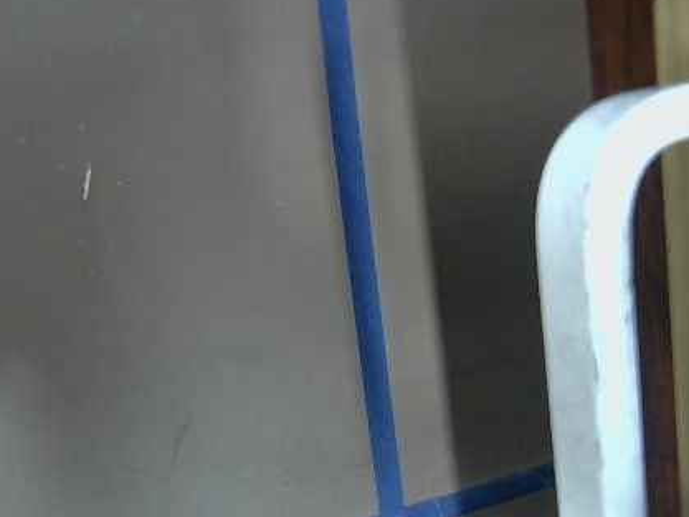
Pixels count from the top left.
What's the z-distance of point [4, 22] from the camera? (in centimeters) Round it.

Roughly 21cm.

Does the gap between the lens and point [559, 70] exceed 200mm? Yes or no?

yes

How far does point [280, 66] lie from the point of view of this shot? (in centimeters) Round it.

About 24cm from the camera.

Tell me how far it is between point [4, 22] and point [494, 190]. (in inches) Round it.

Roughly 7in.

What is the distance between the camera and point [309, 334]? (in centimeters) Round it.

26cm from the camera.

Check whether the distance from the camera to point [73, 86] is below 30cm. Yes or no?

yes

